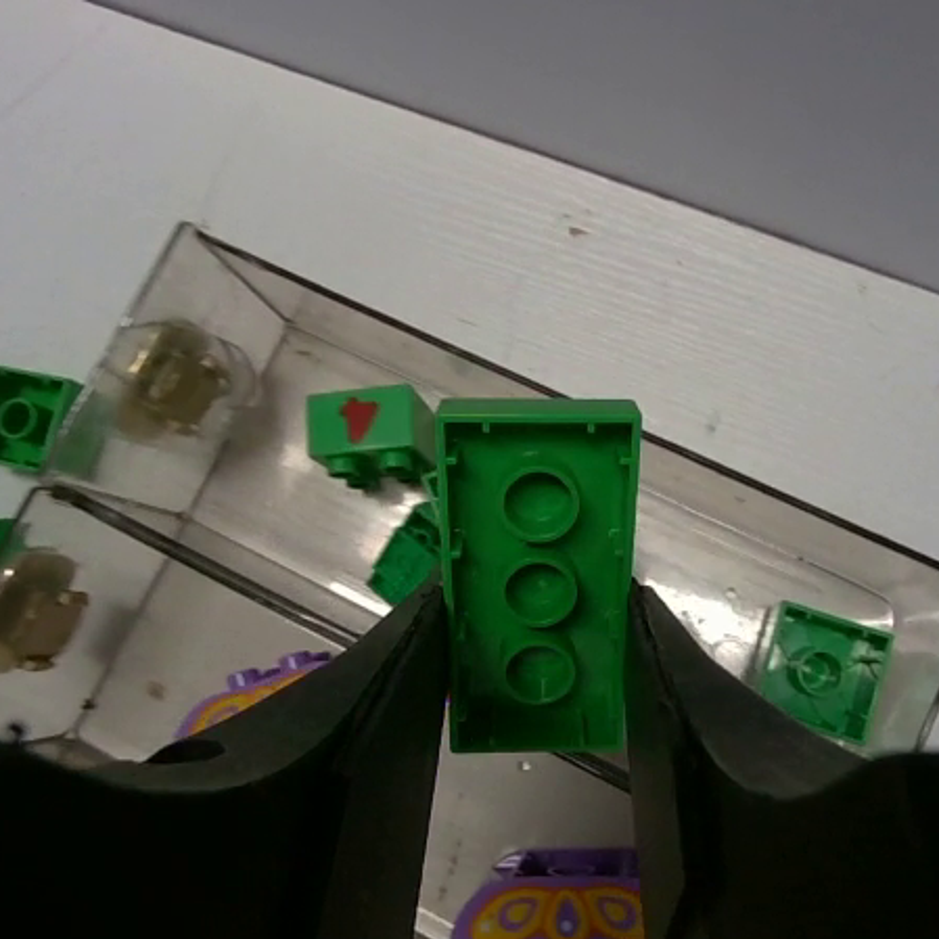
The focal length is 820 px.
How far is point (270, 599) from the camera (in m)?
0.261
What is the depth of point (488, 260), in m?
0.280
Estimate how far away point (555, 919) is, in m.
0.212
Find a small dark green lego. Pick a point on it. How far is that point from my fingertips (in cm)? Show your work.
Where the fingertips would meet: at (538, 605), depth ≈ 14.9 cm
Small dark green lego: at (17, 408), depth ≈ 26.4 cm
Ahead = object depth - fingertip depth = 26.4 - 14.9 = 11.5 cm
Right of the fingertips ≈ -17.5 cm
Down from the fingertips ≈ -5.1 cm
Straight-line distance = sqrt(ahead^2 + right^2 + down^2) = sqrt(11.5^2 + (-17.5)^2 + (-5.1)^2) = 21.6 cm
